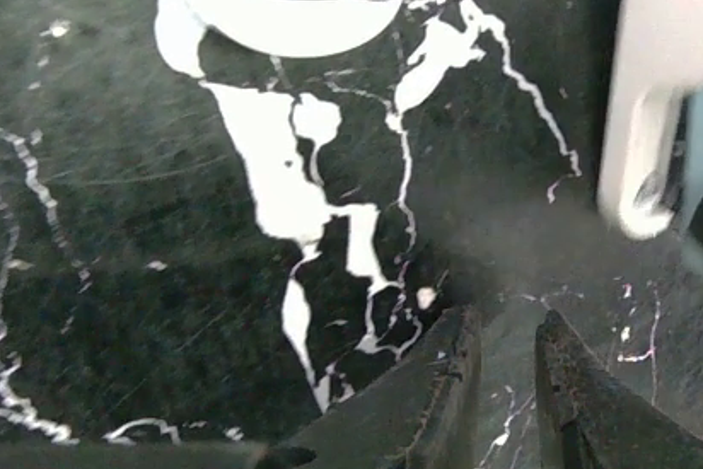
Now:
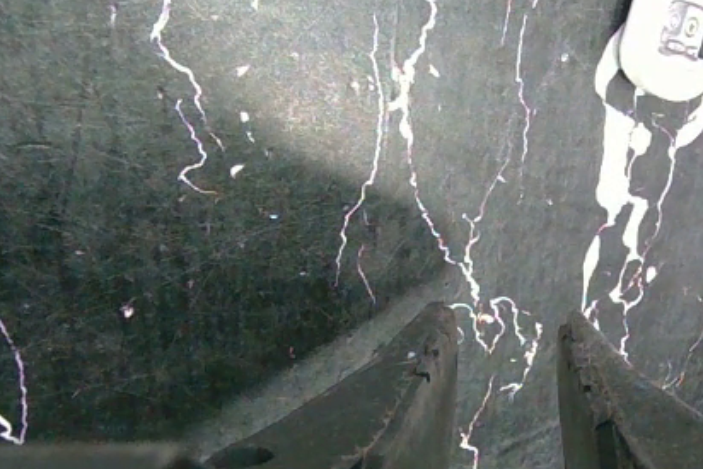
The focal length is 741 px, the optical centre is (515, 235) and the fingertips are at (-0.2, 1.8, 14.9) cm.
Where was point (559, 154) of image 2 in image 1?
[140, 189]
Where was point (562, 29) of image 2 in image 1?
out of view
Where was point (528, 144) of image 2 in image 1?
[50, 193]
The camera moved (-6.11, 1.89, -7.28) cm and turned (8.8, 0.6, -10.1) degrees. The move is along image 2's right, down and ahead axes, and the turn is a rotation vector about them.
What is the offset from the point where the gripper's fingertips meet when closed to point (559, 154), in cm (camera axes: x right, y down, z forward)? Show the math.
Match in image 1: (140, 189)
Lens distortion: small
Without the rotation = (140, 189) rotated by (-8.8, -0.6, 10.1) degrees = (136, 237)
Shift in x = 136 - 559 = -423 px
Pixels from centre = 136 - 515 = -379 px
Depth = (focal length × move right - pixels from centre × move ahead) / shift = (741 × (-6.11) - (-379) × (-7.28)) / (-423) = (-4527.51 - 2759.12) / (-423) = -7286.63 / (-423) = 17.2 cm
Right of the camera = (x - centre x) × depth / focal length = (559 - 515) × 17.2 / 741 = 1.0 cm
Down from the camera = (y - centre y) × depth / focal length = (154 - 235) × 17.2 / 741 = -1.9 cm
From the fingertips = (right, down, depth) - fingertips = (1.0, -1.9, 17.2) - (-0.2, 1.8, 14.9) = (1.2, -3.7, 2.3) cm
Between the fingers? no
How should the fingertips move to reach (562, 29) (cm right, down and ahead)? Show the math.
Match in image 1: out of view, so can't triangulate
Depth by eye ≈ 15.8 cm
Right of the camera = (x - centre x) × depth / focal length = (562 - 515) × 15.8 / 741 = 1.0 cm
Down from the camera = (y - centre y) × depth / focal length = (29 - 235) × 15.8 / 741 = -4.4 cm
From the fingertips = (right, down, depth) - fingertips = (1.0, -4.4, 15.8) - (-0.2, 1.8, 14.9) = (1.2, -6.2, 0.9) cm
Between the fingers? no
